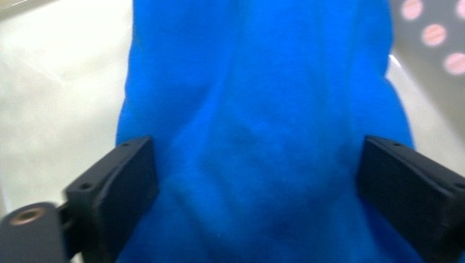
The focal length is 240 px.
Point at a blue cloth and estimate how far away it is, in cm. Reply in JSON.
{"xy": [263, 110], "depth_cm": 7.8}
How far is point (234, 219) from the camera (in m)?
0.074
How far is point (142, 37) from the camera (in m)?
0.095
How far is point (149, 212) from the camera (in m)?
0.082
